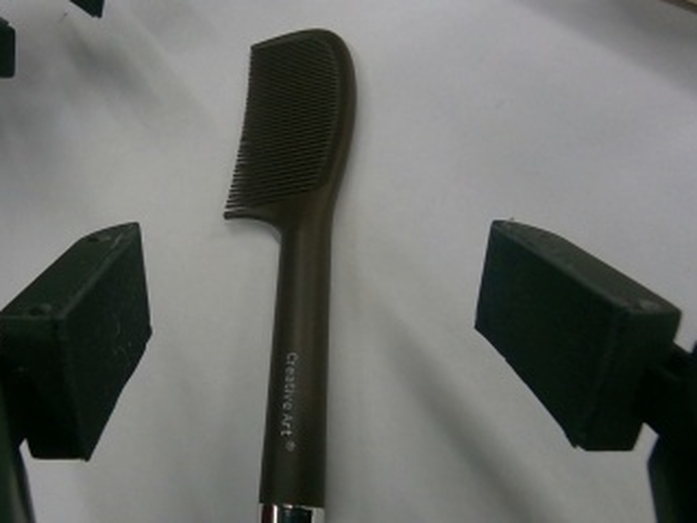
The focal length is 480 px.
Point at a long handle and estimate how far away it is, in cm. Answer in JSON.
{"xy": [295, 423], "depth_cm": 13.4}
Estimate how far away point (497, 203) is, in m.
0.169
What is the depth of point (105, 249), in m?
0.087
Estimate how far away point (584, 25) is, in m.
0.191
